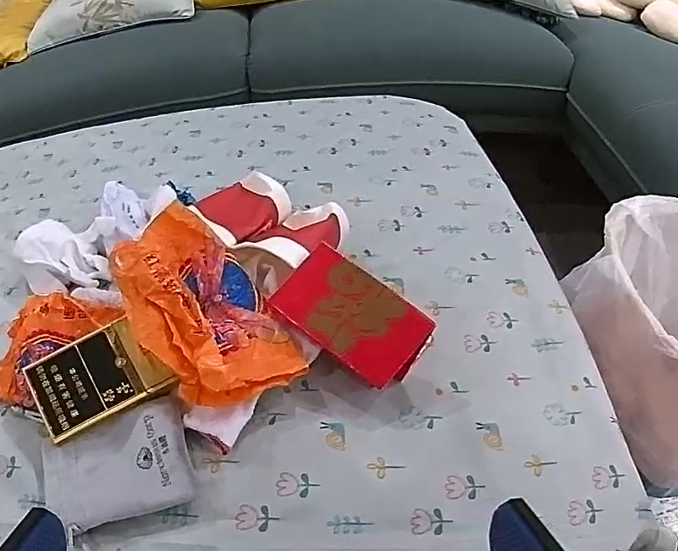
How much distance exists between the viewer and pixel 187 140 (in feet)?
1.83

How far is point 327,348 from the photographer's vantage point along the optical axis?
1.006ft

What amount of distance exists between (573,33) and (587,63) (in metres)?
0.15

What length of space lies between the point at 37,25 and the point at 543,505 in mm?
1347

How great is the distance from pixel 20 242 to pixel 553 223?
1094 mm

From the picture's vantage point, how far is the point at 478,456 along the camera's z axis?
28.6 centimetres

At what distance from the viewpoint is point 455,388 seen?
0.32 m

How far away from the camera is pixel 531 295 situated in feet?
1.25

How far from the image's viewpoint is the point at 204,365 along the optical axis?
0.28 m

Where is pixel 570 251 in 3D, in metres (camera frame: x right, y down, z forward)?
(0.516, -0.067, 1.087)

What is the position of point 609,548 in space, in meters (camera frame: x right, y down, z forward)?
(0.162, 0.147, 0.241)

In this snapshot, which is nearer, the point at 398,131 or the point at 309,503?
the point at 309,503

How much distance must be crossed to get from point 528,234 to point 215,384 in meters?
0.30

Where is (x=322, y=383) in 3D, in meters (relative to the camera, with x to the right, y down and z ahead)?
(-0.010, 0.068, 0.323)

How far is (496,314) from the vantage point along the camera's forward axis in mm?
367

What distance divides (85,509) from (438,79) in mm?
974

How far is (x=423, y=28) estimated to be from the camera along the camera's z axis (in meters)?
0.99

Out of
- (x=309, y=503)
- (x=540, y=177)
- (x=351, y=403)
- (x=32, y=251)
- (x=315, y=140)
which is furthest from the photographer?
(x=540, y=177)

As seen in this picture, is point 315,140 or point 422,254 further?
point 315,140

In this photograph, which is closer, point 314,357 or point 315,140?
point 314,357

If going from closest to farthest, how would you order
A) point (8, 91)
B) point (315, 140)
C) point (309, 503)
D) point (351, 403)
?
point (309, 503) → point (351, 403) → point (315, 140) → point (8, 91)

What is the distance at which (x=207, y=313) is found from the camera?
326 mm

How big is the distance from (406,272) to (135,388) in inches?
8.49
